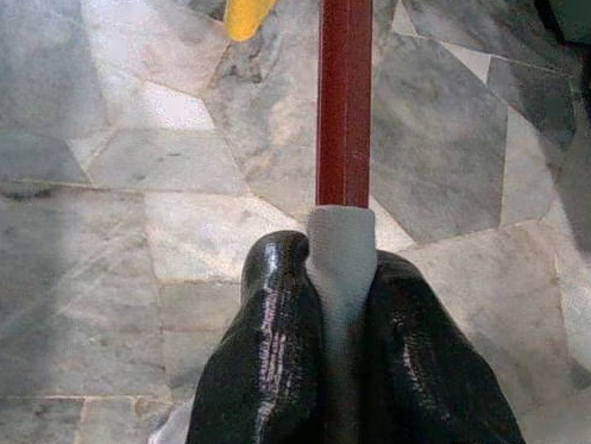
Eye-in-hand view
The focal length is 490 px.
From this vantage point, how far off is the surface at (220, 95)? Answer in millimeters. 878
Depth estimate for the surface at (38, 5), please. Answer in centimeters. 86.1
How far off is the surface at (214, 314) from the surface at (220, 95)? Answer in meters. 0.405
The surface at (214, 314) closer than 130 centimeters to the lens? yes
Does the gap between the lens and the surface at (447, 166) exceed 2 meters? no
